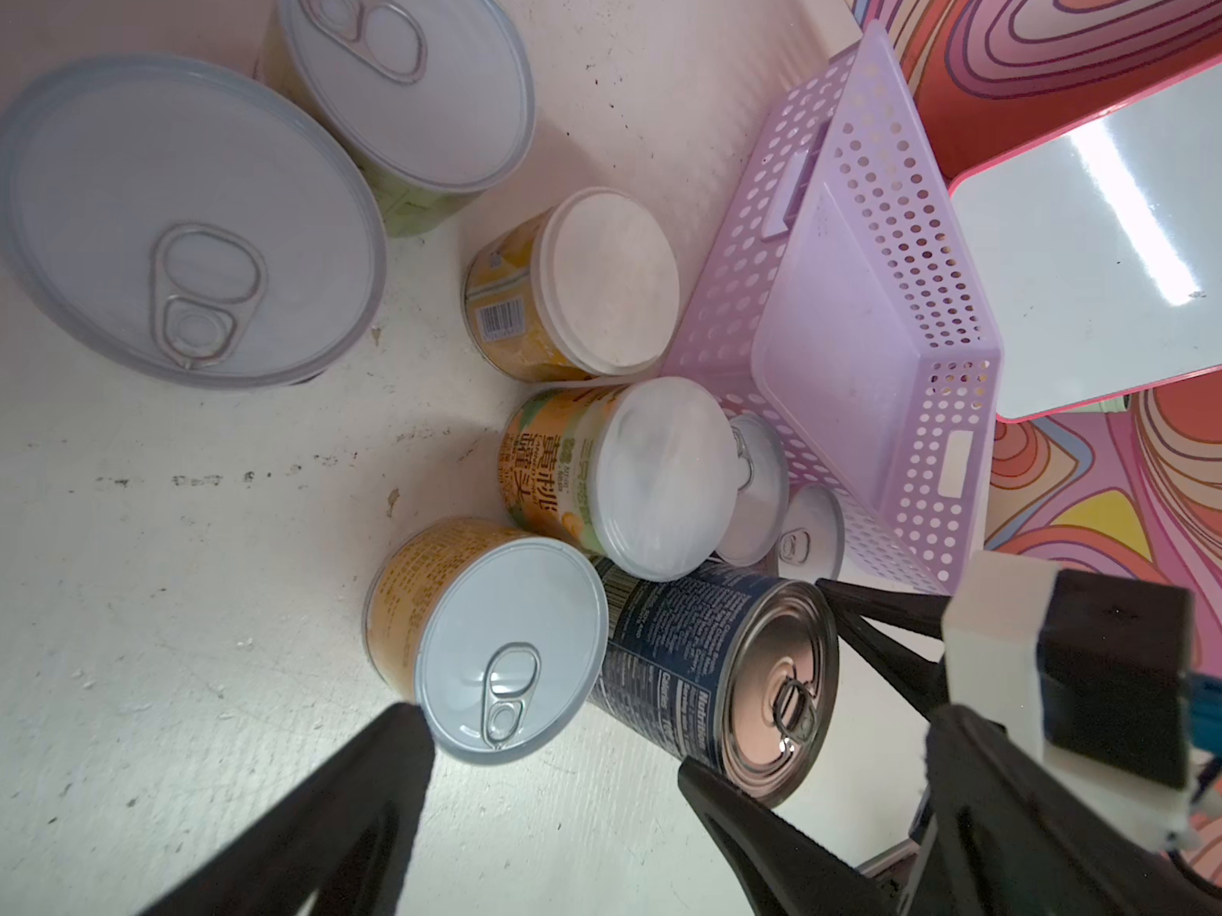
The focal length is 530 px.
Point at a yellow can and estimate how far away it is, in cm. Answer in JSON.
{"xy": [488, 600], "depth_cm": 18.2}
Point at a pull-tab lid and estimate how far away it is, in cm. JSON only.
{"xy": [185, 219], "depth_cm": 12.7}
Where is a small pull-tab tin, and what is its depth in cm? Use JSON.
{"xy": [504, 695], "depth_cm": 18.7}
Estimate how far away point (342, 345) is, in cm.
15.0
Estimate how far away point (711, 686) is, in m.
0.20
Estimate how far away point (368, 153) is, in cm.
15.3
